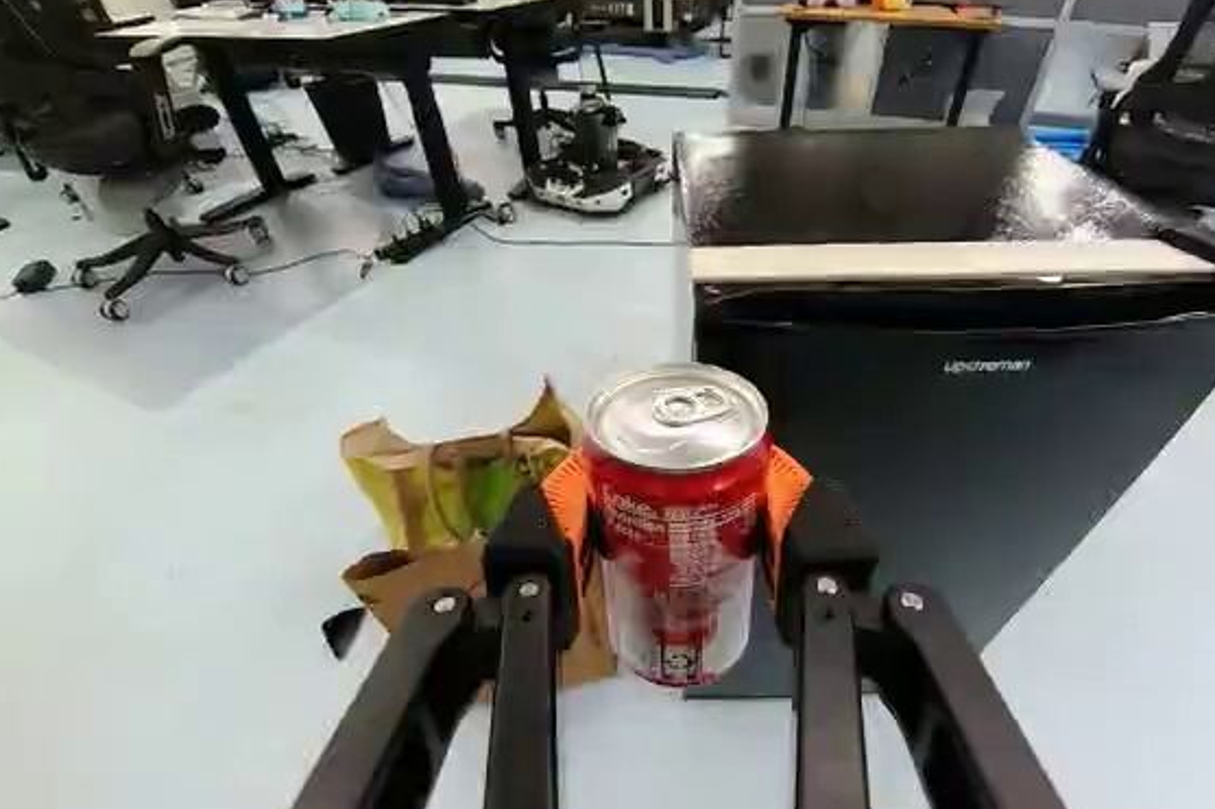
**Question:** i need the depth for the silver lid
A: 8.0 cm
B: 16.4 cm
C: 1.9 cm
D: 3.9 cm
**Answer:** B

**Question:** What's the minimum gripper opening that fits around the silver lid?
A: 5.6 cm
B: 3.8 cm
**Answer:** A

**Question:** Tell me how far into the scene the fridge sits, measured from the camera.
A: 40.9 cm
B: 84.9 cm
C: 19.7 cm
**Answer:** A

